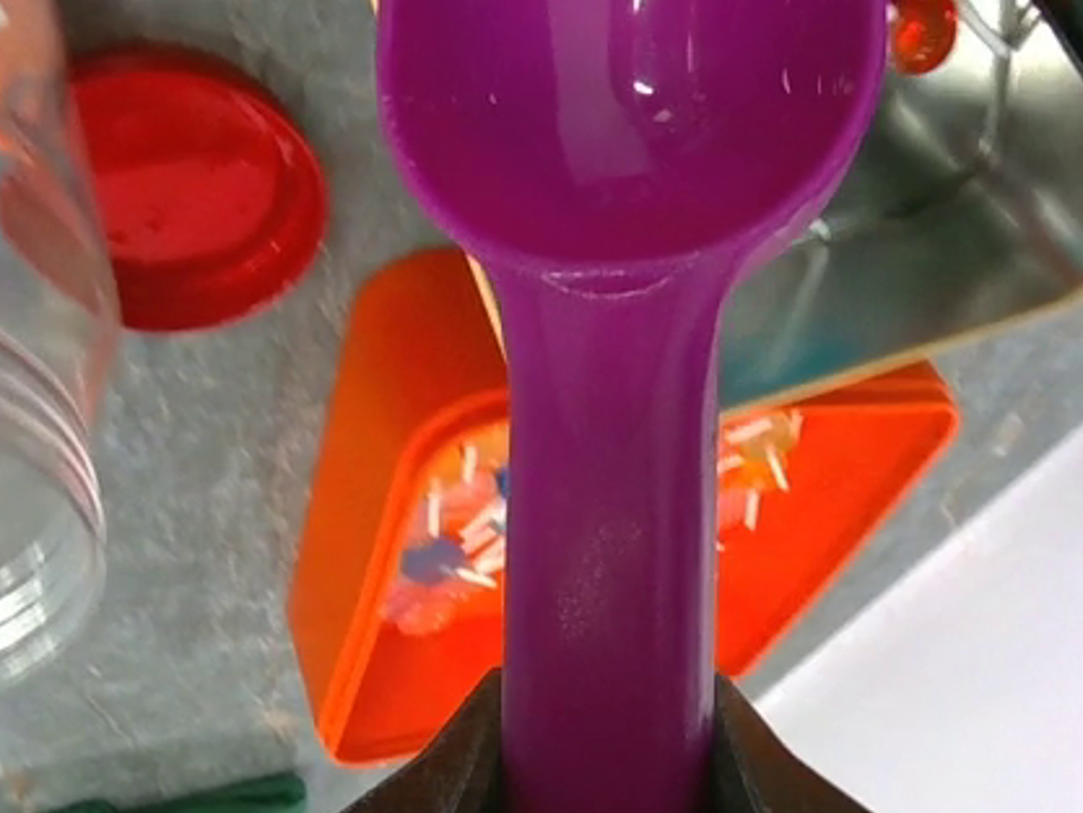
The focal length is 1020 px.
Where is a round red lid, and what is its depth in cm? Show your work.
Position in the image: (206, 175)
Endpoints: (180, 51), (238, 317)
Size in pixels = √((238 − 180)² + (317 − 51)²) = 272 px
Physical size ≈ 6.1 cm
Distance from the camera = focal length × physical size / size in pixels = 1020 × 6.1 / 272 = 22.9 cm
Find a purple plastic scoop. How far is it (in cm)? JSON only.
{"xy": [622, 107], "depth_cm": 10.4}
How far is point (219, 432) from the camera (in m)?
0.285
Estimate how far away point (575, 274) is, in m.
0.098
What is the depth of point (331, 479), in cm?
29.9
